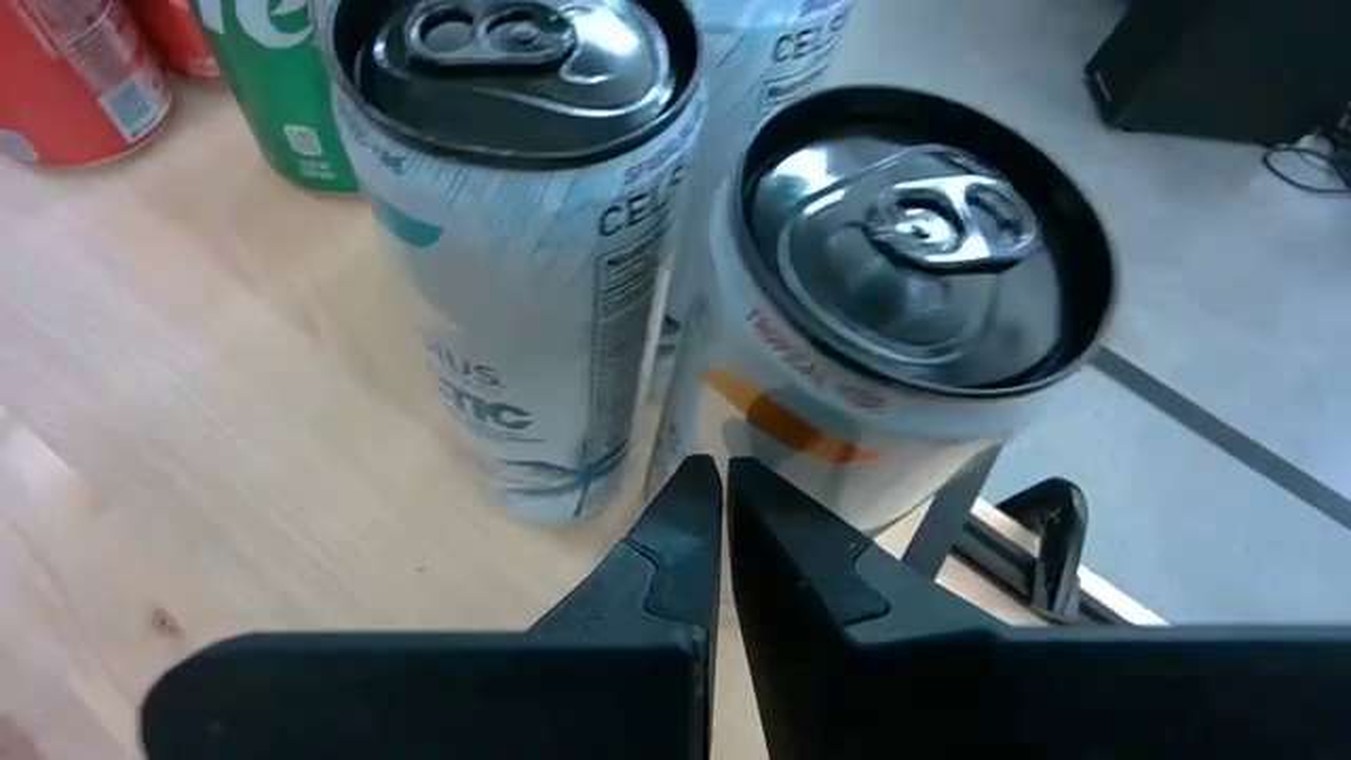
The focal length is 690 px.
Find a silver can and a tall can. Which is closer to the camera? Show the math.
Silver can: pixel (771, 39), depth ≈ 12.3 cm
Tall can: pixel (902, 307), depth ≈ 10.0 cm
Depths: 10.0 < 12.3
Closer: tall can
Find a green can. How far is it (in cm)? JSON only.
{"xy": [269, 81], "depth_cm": 22.0}
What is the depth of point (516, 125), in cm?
9.2
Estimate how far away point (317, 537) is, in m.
0.21
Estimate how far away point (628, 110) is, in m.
0.10
